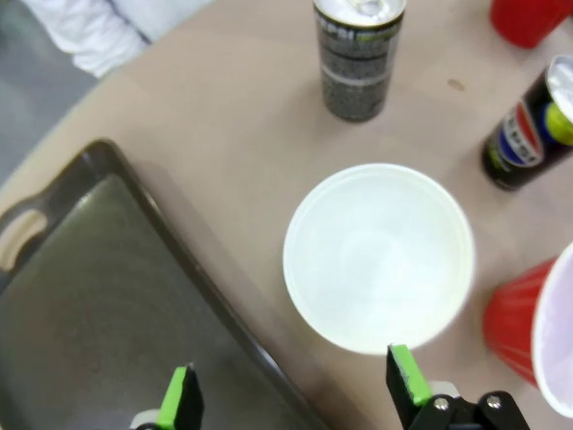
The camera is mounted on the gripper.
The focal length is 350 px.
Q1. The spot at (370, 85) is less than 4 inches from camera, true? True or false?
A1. False.

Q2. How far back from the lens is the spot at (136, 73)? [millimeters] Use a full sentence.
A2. In this image, the depth of the spot at (136, 73) is roughly 287 millimeters.

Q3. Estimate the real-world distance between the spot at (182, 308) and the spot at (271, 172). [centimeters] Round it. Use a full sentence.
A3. The distance separating the spot at (182, 308) and the spot at (271, 172) is roughly 12 centimeters.

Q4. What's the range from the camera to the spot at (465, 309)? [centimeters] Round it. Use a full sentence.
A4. The camera sees the spot at (465, 309) at a depth of 23 centimeters.

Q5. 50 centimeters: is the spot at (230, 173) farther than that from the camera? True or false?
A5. False.

